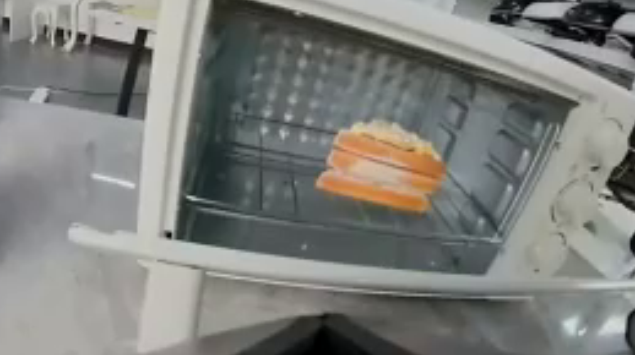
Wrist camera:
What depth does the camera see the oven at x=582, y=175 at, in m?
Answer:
about 0.300 m
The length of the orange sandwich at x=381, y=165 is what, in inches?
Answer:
about 4.4 in
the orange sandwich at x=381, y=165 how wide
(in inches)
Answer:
about 3.0 in
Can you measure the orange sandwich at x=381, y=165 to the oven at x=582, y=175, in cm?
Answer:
about 19.4 cm
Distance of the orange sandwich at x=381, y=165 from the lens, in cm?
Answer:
about 33.0 cm
